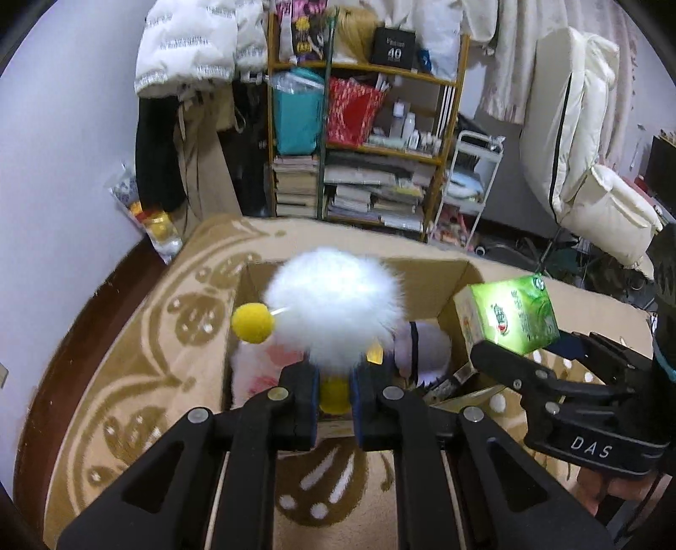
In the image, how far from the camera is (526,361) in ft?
0.33

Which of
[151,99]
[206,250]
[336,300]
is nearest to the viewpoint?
[336,300]

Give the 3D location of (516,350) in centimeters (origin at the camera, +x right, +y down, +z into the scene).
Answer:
(10.9, 4.4, 12.4)

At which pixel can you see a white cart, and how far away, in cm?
(469, 178), 95.0 cm

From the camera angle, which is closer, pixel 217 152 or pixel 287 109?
pixel 287 109

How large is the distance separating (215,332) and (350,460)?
224mm

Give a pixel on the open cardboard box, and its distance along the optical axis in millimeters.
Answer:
[427,265], 262 millimeters

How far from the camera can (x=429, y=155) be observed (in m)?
0.90

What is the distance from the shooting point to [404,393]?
3.06 inches

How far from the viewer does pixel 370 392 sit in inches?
3.22

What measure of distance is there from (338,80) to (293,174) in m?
0.41

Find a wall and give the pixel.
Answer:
[63,148]

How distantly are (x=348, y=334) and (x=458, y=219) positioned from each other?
1298 millimetres

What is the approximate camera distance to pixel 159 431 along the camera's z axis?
20.0 centimetres

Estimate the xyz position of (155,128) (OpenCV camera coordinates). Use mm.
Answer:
(-600, -495, 616)

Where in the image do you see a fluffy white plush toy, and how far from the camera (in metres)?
(334, 303), 0.092 metres

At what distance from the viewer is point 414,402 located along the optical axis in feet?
0.24

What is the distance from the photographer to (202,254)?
1.442 feet

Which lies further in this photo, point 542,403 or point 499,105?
point 499,105

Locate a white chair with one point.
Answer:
(592, 148)

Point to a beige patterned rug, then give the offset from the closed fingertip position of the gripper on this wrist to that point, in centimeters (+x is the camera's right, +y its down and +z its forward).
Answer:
[139,339], offset (-28.4, 5.6, 16.4)

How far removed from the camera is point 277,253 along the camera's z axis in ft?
1.44

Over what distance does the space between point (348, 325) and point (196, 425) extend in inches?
2.45
